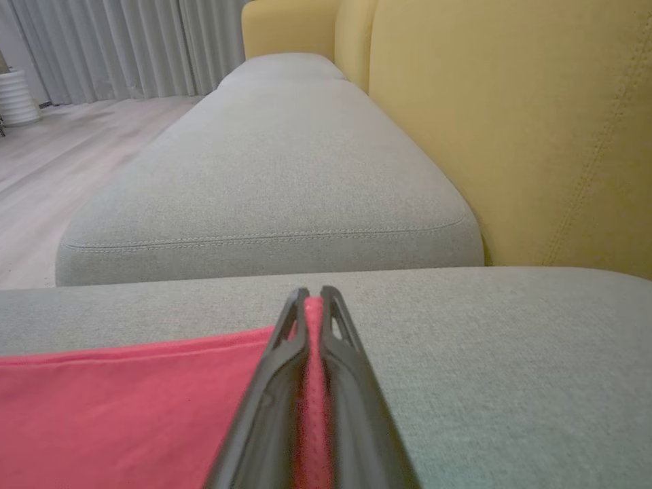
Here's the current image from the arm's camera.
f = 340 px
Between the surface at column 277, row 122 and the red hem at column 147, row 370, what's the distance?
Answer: Roughly 58.9 cm.
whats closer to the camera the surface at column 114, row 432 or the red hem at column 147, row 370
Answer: The surface at column 114, row 432.
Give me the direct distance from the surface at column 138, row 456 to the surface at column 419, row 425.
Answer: Roughly 12.3 cm.
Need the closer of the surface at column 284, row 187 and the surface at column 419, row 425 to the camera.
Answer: The surface at column 419, row 425.
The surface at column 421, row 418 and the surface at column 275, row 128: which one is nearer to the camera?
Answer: The surface at column 421, row 418.
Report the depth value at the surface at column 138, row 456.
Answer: Roughly 12.6 cm.
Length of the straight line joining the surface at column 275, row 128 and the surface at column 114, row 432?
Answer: Roughly 58.3 cm.
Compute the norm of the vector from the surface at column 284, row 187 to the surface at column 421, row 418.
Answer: Roughly 34.0 cm.
